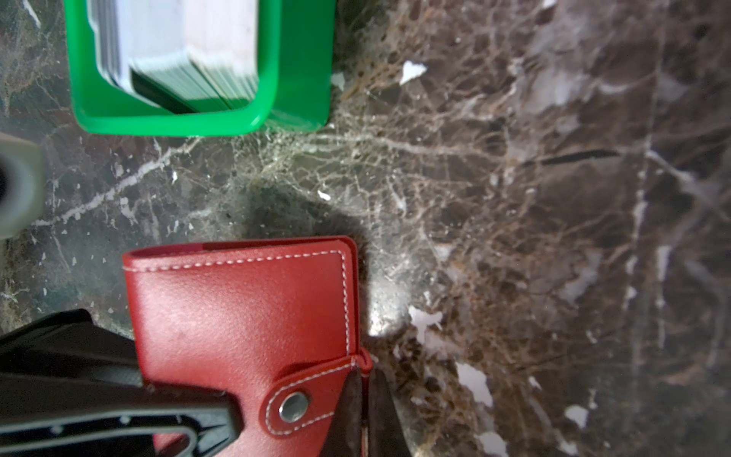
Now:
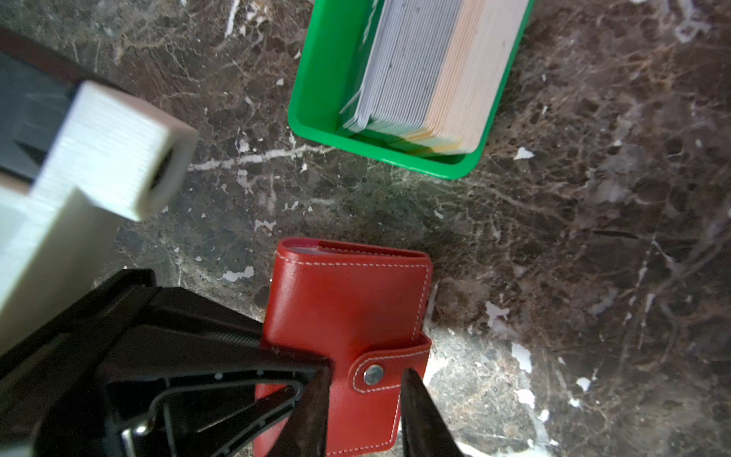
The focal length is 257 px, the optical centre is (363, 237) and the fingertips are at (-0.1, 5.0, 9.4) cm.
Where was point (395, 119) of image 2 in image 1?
[153, 62]
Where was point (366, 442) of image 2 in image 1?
out of view
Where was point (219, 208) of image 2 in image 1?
[114, 248]
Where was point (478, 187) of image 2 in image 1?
[362, 142]
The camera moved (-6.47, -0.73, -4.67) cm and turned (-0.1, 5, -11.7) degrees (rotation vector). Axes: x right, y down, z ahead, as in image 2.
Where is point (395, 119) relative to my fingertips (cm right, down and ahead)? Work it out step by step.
In image 1: (153, 62)
Lens distortion: small
Corrected for the turn = (153, 62) rotated by (0.1, -5, 11.7) degrees = (157, 4)
Shift in x = 157 - 395 = -238 px
Pixels from centre = 157 - 363 = -206 px
Depth = (focal length * move right - pixels from centre * move ahead) / shift = (257 * (-6.47) - (-206) * (-4.67)) / (-238) = (-1662.79 - 962.02) / (-238) = -2624.81 / (-238) = 11.0 cm
Right of the camera ~ 1.4 cm
Down from the camera ~ -4.7 cm
From the fingertips = (right, down, depth) - fingertips = (1.4, -4.7, 11.0) - (-0.1, 5.0, 9.4) = (1.5, -9.7, 1.6) cm
Between the fingers? no
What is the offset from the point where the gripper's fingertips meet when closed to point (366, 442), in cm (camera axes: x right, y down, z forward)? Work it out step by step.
In image 1: out of view, so can't triangulate
Depth ~ 12.9 cm
Right of the camera ~ 0.2 cm
Down from the camera ~ 9.7 cm
From the fingertips = (right, down, depth) - fingertips = (0.2, 9.7, 12.9) - (-0.1, 5.0, 9.4) = (0.3, 4.7, 3.5) cm
Between the fingers? no
